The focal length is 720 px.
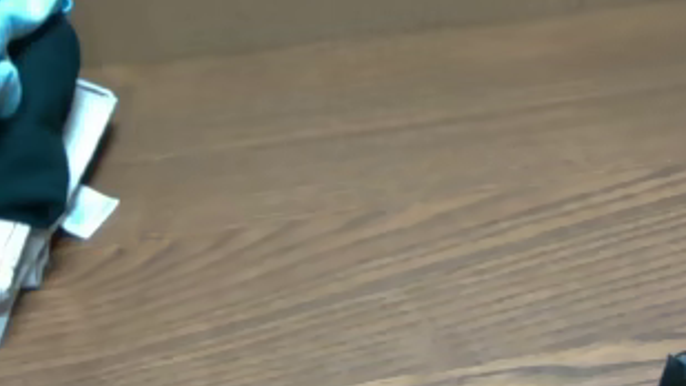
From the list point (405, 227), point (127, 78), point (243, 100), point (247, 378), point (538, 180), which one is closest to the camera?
point (247, 378)

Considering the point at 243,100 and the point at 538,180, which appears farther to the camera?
the point at 243,100

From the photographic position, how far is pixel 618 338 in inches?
13.11

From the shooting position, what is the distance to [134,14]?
574 mm

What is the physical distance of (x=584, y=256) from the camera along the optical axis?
1.241 ft

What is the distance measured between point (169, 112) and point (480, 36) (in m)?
0.272

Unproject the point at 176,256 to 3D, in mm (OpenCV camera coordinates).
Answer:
(-90, 33, 392)

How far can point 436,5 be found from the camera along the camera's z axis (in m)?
0.624

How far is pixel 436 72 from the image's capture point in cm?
56.1

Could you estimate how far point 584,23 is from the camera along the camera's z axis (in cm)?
62.5

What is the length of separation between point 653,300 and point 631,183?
99mm

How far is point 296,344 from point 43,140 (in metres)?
0.171

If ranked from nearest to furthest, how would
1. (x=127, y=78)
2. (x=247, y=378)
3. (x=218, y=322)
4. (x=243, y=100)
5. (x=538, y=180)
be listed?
(x=247, y=378)
(x=218, y=322)
(x=538, y=180)
(x=243, y=100)
(x=127, y=78)

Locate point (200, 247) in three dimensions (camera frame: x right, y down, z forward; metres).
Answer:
(-0.078, 0.029, 0.398)

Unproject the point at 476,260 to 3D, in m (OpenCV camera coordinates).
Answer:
(0.068, 0.034, 0.378)

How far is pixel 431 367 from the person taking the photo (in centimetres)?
32.4

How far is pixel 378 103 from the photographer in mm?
524

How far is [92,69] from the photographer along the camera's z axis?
0.595 metres

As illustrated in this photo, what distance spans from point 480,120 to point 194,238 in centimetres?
21.3

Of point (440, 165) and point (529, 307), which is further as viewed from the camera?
point (440, 165)

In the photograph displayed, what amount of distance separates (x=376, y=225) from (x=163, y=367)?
13.9cm

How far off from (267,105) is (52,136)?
0.596 feet

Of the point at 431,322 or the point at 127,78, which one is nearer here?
the point at 431,322
